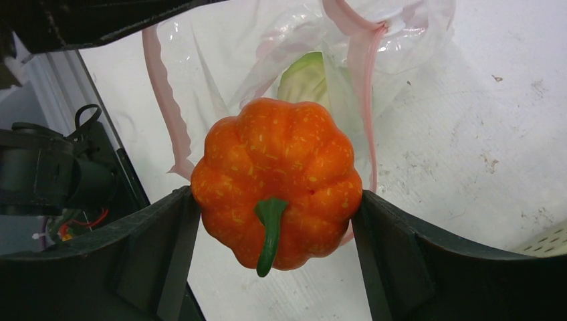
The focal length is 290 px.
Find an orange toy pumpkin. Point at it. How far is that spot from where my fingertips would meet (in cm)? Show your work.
Where the fingertips would meet: at (275, 195), depth ≈ 14.9 cm
Orange toy pumpkin: at (277, 177), depth ≈ 12.0 cm
Forward = object depth − fingertip depth = 12.0 − 14.9 = -2.9 cm
Right of the fingertips ≈ 0.2 cm
Down from the fingertips ≈ -1.1 cm
Straight-line distance = √(forward² + right² + down²) = √((-2.9)² + 0.2² + (-1.1)²) = 3.1 cm
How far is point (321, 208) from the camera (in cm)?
12.0
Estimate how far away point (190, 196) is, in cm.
13.2
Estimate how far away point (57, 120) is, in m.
0.44
